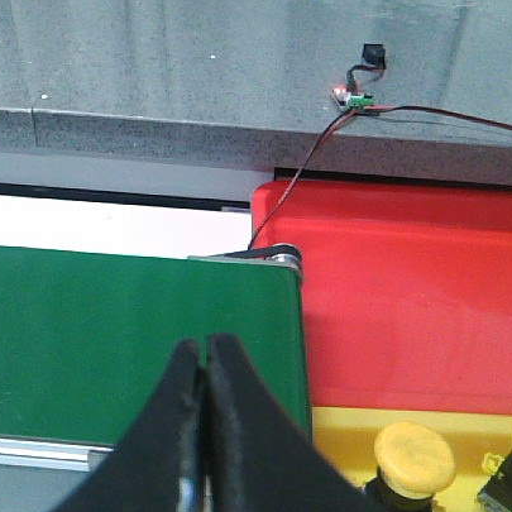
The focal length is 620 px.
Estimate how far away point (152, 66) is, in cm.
64.6
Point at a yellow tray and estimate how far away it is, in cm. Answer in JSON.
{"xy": [345, 432], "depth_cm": 37.0}
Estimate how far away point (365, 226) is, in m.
0.583
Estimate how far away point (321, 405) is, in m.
0.382
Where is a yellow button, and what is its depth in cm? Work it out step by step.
Location: (415, 458)
Edge pixels: (381, 471), (448, 445)
Span in the image = √((448 - 381)² + (471 - 445)²) = 72 px
Physical span ≈ 3.7 cm
Distance = focal length × physical span / span in the image = 620 × 3.7 / 72 = 31.9 cm
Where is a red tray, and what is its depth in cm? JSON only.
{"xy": [451, 300], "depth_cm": 50.6}
